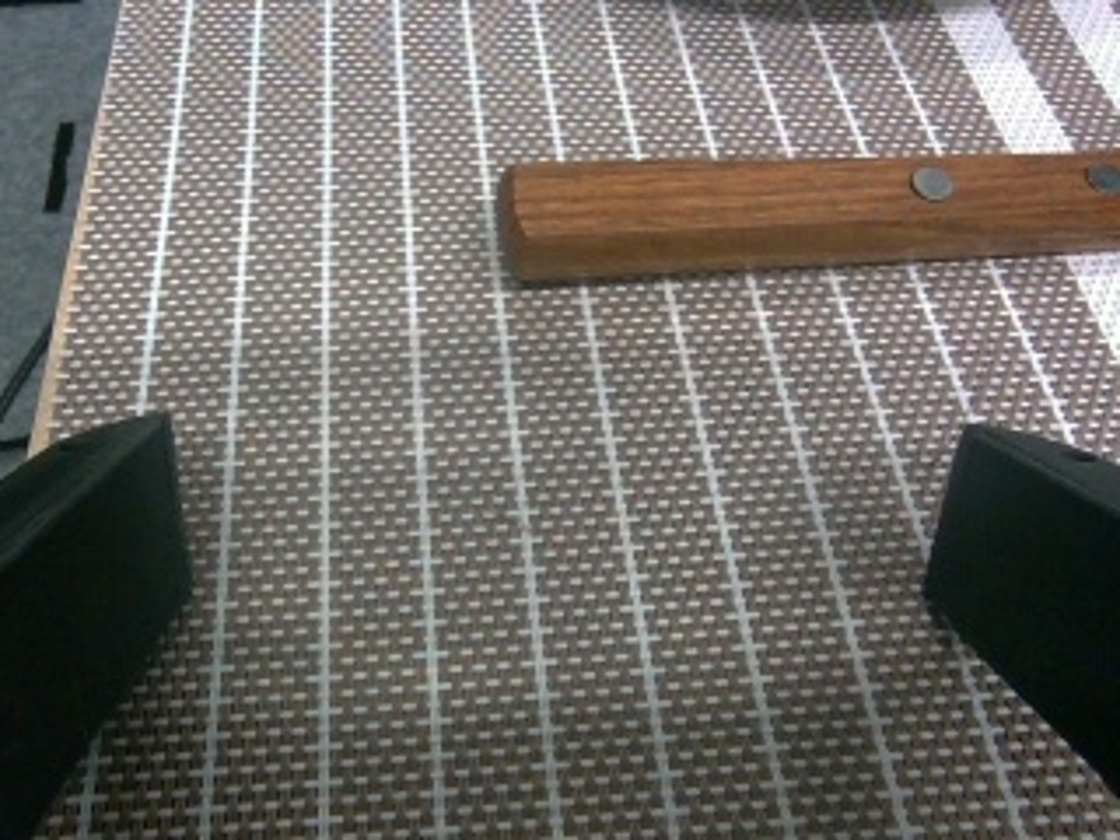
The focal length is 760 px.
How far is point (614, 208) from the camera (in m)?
0.10
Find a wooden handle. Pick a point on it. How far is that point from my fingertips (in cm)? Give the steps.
Where the fingertips would meet: at (551, 471), depth ≈ 11.4 cm
Wooden handle: at (603, 218), depth ≈ 10.3 cm
Forward = object depth − fingertip depth = 10.3 − 11.4 = -1.1 cm
Right of the fingertips ≈ 0.6 cm
Down from the fingertips ≈ -3.5 cm
Straight-line distance = √(forward² + right² + down²) = √((-1.1)² + 0.6² + (-3.5)²) = 3.7 cm
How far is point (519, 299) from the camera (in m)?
0.11
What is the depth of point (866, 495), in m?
0.10
